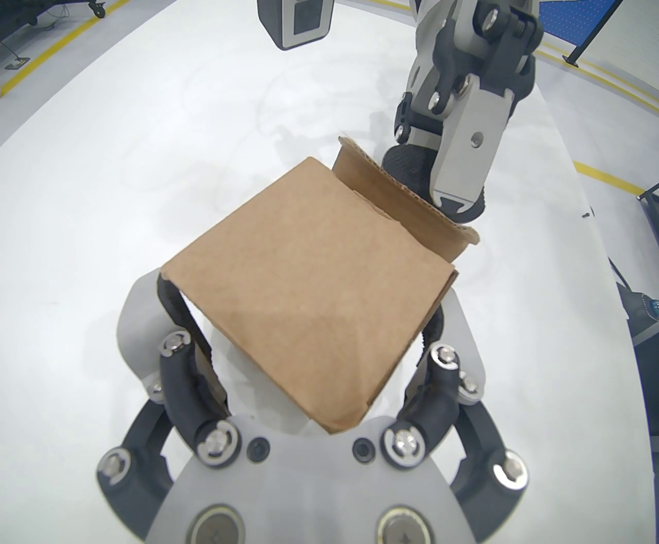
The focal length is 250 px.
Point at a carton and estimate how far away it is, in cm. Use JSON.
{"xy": [308, 248], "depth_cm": 9.6}
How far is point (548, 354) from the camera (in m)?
0.18
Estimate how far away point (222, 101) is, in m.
0.24
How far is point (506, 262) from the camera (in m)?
0.21
